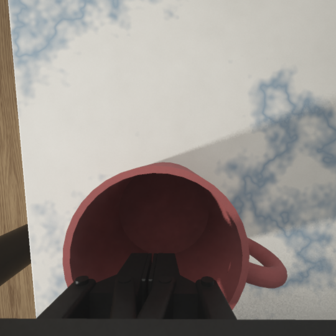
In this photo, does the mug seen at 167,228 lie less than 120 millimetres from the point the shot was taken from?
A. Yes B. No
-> B
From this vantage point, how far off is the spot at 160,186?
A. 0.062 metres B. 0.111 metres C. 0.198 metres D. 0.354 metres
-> C
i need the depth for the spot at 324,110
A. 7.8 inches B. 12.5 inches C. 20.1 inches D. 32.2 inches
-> A
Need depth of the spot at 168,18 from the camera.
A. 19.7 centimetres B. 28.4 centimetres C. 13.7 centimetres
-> A
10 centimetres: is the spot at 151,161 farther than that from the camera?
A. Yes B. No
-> A
